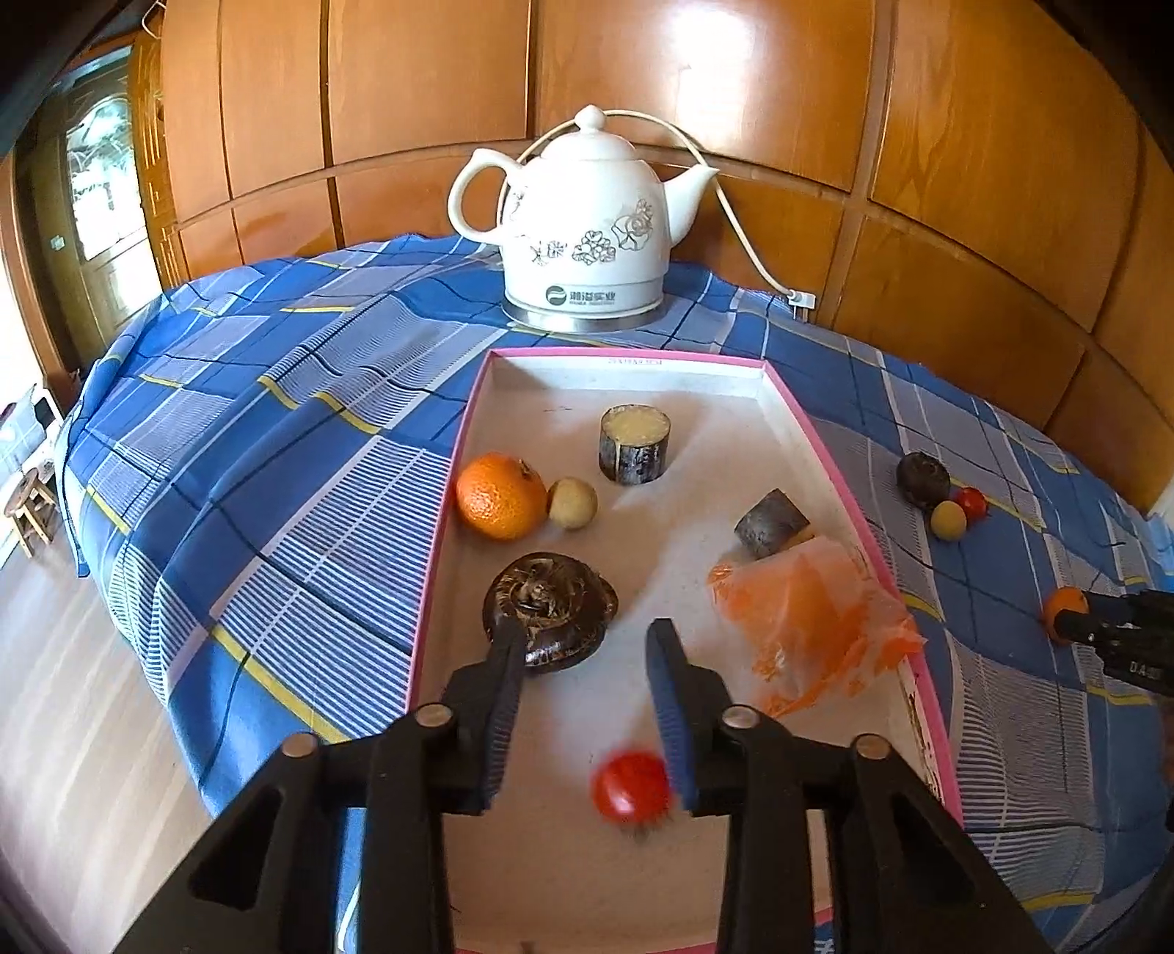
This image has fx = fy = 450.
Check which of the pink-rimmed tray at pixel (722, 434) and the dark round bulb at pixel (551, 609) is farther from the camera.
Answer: Farther: the pink-rimmed tray
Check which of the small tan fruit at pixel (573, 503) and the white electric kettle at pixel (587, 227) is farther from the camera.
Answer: Farther: the white electric kettle
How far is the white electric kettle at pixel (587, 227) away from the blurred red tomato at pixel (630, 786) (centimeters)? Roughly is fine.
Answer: My estimate is 35 cm.
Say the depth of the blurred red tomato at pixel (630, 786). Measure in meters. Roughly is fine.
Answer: Roughly 0.12 m from the viewpoint.
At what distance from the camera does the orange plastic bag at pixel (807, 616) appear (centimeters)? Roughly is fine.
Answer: It's 13 cm away.
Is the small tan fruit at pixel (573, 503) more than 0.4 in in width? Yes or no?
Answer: yes
